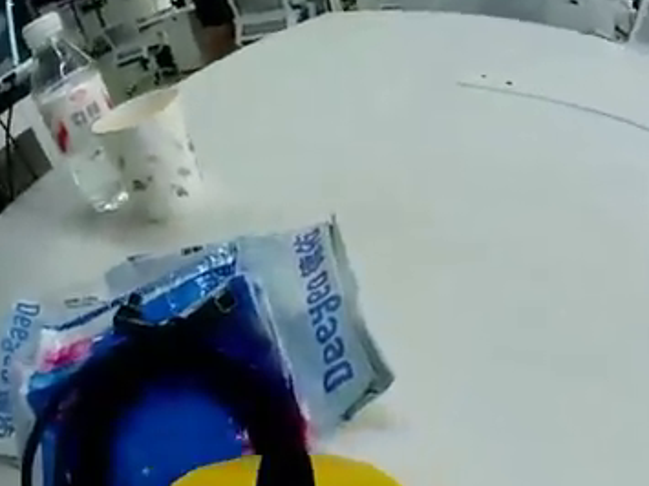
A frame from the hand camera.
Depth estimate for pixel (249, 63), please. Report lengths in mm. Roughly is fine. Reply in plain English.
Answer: About 597 millimetres from the camera.
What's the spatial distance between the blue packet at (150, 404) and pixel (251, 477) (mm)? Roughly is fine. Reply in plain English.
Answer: I get 62 millimetres.
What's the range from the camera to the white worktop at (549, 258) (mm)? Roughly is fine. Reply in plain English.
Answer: Its depth is about 187 millimetres.
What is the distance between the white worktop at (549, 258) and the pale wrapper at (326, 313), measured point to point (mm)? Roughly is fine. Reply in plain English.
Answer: The distance is about 130 millimetres.
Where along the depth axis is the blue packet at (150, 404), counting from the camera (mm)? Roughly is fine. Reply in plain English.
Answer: That's 124 millimetres.
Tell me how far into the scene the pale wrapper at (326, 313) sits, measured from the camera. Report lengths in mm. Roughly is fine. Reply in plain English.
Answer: Roughly 155 millimetres from the viewpoint.
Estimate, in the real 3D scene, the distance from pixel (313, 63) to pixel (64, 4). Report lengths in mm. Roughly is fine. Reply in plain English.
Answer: The distance is about 5502 millimetres.
